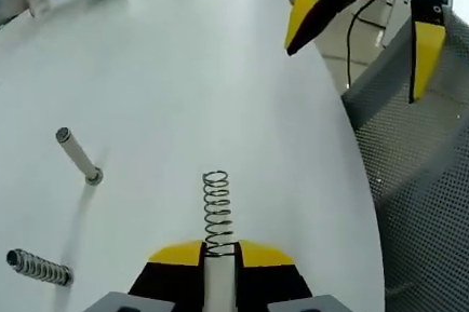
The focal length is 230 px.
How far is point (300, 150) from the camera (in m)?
0.195
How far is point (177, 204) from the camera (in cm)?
16.1
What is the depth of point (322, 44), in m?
1.996
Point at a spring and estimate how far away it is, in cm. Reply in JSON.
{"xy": [216, 203], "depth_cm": 16.3}
